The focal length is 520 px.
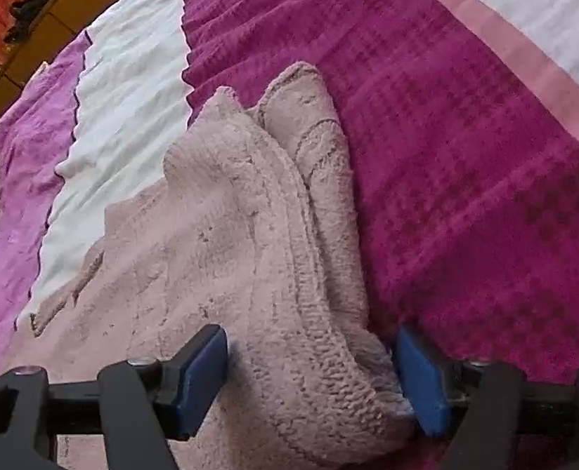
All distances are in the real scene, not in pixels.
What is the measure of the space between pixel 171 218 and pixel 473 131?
0.149 metres

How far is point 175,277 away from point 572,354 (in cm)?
15.9

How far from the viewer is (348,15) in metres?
0.274

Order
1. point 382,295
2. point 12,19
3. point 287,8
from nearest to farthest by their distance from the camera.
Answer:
point 382,295
point 287,8
point 12,19

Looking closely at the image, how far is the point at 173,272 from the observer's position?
0.226 meters

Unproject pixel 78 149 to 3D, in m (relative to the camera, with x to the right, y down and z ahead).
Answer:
(-0.304, -0.120, 0.707)

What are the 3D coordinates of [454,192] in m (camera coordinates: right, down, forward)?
(0.052, -0.013, 0.161)

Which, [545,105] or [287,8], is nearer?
[545,105]

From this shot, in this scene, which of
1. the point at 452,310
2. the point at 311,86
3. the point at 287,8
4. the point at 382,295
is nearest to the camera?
the point at 452,310

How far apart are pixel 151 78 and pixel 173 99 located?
6.32 inches

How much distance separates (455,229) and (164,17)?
0.712m

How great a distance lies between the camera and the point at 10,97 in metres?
2.265

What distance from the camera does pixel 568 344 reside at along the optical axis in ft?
0.361

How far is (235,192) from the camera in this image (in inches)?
8.78

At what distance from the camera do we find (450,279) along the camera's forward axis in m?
0.145

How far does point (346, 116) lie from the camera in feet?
0.772

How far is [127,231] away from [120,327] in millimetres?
124

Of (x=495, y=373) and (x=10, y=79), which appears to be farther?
(x=10, y=79)

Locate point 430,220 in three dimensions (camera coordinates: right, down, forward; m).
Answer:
(0.045, -0.004, 0.163)

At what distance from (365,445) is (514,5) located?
0.169 meters

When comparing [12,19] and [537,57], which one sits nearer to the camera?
[537,57]

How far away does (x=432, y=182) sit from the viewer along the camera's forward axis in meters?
0.171

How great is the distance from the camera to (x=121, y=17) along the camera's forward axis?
0.934 meters
